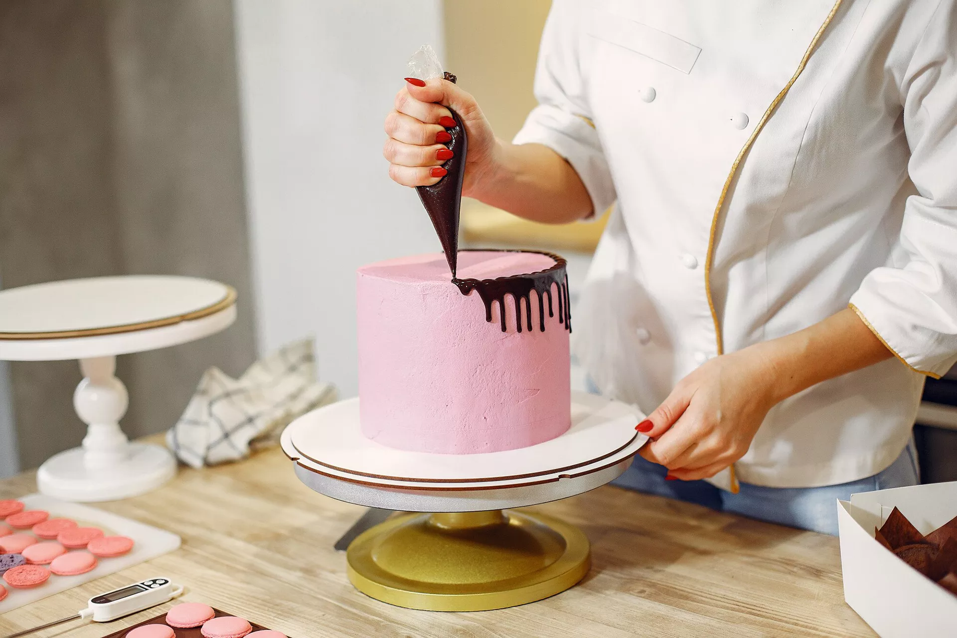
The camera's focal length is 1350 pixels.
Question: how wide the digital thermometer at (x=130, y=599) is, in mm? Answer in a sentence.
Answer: The span of the digital thermometer at (x=130, y=599) from edge to edge is 22 mm.

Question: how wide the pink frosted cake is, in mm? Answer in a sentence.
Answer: The span of the pink frosted cake from edge to edge is 162 mm.

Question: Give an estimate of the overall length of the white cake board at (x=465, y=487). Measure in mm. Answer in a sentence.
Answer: From one end to the other, the white cake board at (x=465, y=487) is roughly 257 mm.

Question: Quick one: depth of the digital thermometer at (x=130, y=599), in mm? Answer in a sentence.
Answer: The distance from the camera to the digital thermometer at (x=130, y=599) comes out to 1047 mm.

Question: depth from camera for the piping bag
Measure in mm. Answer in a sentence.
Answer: The distance from the camera to the piping bag is 1043 mm.

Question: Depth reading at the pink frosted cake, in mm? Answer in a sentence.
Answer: The depth of the pink frosted cake is 1029 mm.

